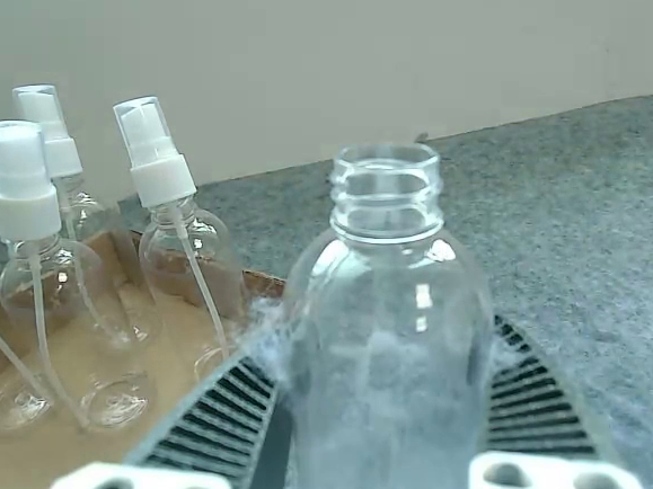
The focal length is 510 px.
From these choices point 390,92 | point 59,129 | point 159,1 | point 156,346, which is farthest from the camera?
point 390,92

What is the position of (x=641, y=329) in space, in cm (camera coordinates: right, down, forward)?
(16.9, 4.6, 27.1)

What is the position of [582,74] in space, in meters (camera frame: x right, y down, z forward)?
(0.250, -0.166, 0.497)

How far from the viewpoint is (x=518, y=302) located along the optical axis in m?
0.298

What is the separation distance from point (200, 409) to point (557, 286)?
0.265 meters

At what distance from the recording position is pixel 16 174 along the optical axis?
19.0 centimetres

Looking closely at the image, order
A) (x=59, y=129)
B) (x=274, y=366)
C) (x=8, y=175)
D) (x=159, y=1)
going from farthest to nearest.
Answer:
(x=159, y=1), (x=59, y=129), (x=8, y=175), (x=274, y=366)

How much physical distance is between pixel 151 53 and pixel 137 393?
0.855ft

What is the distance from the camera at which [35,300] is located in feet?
0.709

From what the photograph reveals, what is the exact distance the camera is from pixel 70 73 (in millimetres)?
391

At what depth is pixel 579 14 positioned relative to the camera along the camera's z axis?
462 millimetres

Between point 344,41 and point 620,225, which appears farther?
point 344,41

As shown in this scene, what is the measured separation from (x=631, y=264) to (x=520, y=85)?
0.236 metres

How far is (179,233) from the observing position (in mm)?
221

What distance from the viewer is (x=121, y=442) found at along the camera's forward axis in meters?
0.247

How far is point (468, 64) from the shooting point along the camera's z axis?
1.515ft

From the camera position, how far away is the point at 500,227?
0.364 meters

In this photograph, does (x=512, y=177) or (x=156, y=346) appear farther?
(x=512, y=177)

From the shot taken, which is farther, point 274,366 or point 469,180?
point 469,180

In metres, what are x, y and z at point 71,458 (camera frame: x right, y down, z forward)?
(-0.120, 0.100, 0.242)

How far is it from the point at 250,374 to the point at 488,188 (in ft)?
1.125

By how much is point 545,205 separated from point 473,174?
7.2 cm

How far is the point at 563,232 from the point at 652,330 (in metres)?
0.098
